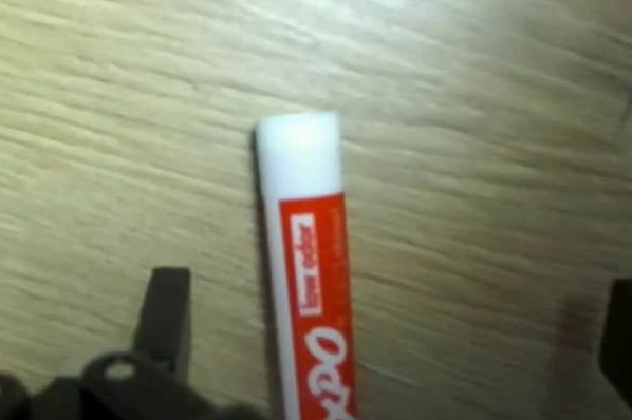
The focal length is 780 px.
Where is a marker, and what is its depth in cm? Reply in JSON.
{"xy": [298, 138], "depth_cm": 17.3}
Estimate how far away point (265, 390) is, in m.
0.186
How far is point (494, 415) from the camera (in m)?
0.183
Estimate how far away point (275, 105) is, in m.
0.176
